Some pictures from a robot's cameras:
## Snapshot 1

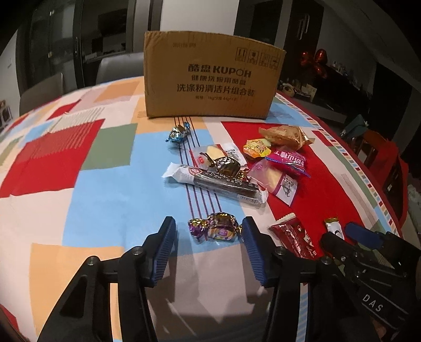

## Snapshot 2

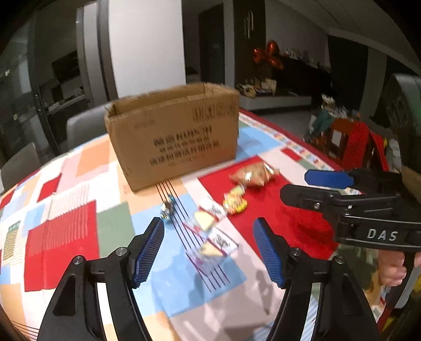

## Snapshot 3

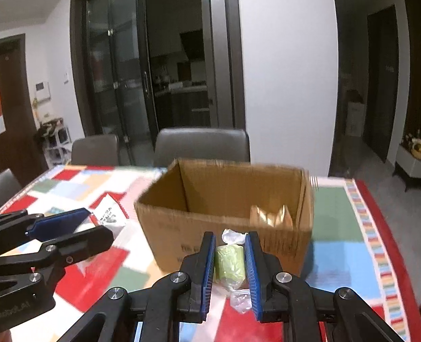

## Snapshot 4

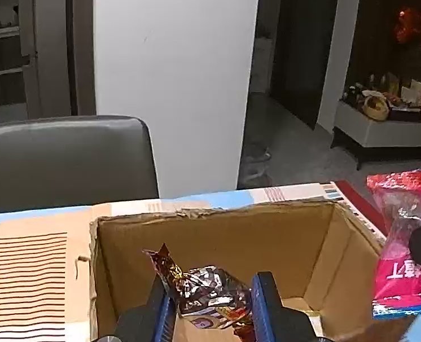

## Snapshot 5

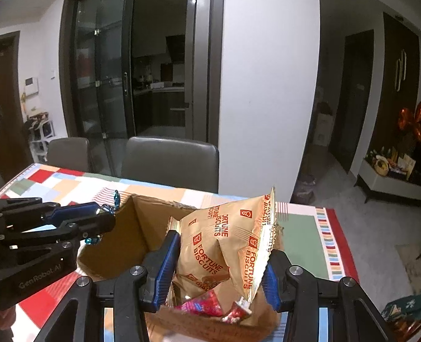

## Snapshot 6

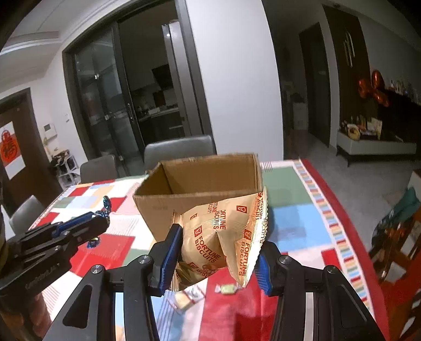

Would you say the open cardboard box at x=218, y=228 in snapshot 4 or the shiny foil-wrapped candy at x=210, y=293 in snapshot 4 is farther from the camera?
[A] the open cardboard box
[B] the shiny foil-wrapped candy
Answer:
A
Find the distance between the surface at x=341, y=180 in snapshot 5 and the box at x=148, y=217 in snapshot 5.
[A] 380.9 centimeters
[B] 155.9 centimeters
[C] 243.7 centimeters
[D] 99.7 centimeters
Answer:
C
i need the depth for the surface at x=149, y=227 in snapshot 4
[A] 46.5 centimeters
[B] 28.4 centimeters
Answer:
B
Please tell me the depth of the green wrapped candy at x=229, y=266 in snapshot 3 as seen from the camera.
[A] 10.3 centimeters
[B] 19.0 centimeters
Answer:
A
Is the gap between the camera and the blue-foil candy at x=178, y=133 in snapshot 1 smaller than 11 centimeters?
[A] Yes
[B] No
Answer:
B
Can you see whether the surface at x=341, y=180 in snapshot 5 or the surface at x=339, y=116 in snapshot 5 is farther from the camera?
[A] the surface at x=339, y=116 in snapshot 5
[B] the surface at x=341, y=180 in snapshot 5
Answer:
A
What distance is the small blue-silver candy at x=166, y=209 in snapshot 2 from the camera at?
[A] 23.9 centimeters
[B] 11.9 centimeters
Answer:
A
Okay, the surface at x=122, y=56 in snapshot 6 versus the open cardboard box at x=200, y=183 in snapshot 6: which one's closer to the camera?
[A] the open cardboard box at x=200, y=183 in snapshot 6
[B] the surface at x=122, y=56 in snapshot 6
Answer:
A
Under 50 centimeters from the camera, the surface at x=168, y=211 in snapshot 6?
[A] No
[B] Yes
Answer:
B
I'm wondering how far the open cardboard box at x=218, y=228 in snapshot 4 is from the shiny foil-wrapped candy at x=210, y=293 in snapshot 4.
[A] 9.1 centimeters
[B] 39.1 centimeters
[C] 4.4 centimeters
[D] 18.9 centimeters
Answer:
D
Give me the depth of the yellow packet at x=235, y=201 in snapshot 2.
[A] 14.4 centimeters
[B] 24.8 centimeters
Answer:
B
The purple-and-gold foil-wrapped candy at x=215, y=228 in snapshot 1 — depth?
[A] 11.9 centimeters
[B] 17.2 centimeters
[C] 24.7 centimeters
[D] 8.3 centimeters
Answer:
A
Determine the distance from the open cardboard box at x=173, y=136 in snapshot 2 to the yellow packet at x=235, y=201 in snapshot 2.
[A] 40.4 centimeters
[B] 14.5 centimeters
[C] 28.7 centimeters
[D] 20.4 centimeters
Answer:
B
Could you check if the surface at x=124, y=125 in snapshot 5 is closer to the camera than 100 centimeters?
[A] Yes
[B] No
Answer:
B
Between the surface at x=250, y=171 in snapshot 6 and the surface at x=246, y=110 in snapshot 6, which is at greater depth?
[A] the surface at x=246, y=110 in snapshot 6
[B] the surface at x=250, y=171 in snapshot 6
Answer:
A
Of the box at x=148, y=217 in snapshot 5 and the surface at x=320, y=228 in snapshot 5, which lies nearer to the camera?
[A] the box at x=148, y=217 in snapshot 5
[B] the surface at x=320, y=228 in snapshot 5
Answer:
A
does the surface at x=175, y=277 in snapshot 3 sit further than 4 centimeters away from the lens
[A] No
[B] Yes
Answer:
B
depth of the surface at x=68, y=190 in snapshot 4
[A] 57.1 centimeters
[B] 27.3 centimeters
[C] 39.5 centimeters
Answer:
A
